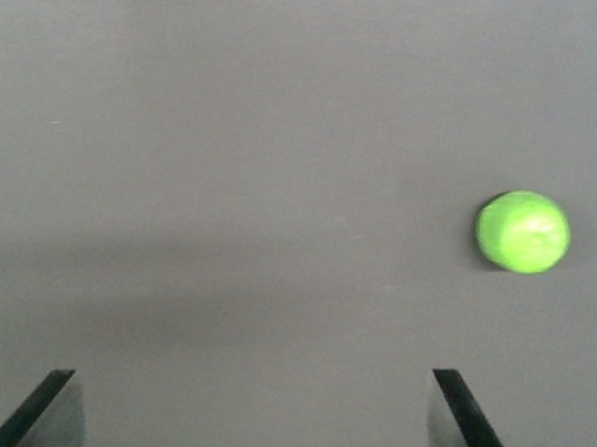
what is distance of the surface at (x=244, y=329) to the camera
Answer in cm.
61.7

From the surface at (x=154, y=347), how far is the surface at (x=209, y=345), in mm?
58

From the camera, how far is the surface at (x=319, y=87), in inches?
21.8

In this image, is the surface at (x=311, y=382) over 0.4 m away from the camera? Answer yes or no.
Yes

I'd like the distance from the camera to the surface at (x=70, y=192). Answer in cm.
57.7

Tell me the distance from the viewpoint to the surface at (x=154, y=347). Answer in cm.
62.1

